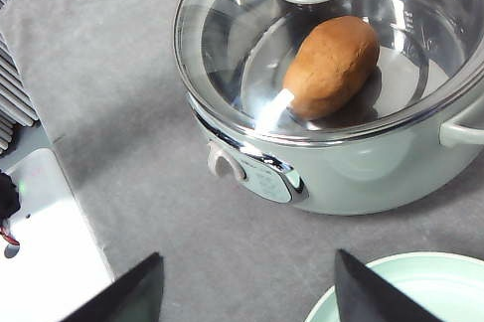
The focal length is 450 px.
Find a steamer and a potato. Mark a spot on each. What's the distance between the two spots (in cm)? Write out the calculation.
Steamer: at (358, 71), depth: about 34.7 cm
Potato: at (330, 66), depth: about 33.8 cm
Difference in the image plane: about 2.3 cm
Depth difference = 34.7 - 33.8 = 0.9 cm
Distance = sqrt(difference in the image plane^2 + depth difference^2) = sqrt(2.3^2 + 0.9^2) = 2.5 cm
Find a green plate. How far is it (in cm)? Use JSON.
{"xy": [482, 312], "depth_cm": 31.5}
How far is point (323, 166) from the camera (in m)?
0.291
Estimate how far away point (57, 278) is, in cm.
44.4
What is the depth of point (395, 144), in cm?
27.2
